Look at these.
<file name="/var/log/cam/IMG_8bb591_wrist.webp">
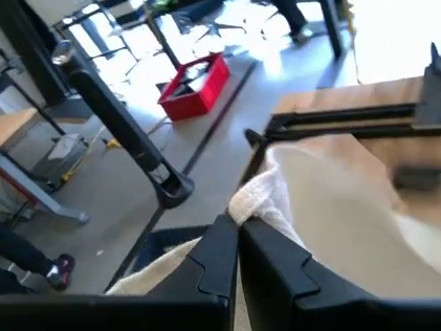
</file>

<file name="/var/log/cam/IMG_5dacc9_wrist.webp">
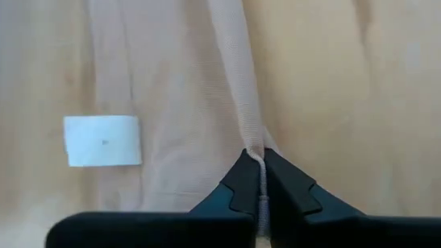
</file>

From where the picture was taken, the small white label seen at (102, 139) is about 16 cm away.
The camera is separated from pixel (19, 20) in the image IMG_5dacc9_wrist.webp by 21 cm.
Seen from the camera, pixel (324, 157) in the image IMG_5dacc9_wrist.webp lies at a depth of 11 cm.
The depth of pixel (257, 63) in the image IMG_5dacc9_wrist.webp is 13 cm.
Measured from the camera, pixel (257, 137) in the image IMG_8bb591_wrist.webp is 79 cm away.
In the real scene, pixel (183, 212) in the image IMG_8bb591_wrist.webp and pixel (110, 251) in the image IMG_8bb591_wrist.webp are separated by 53 cm, point to point.
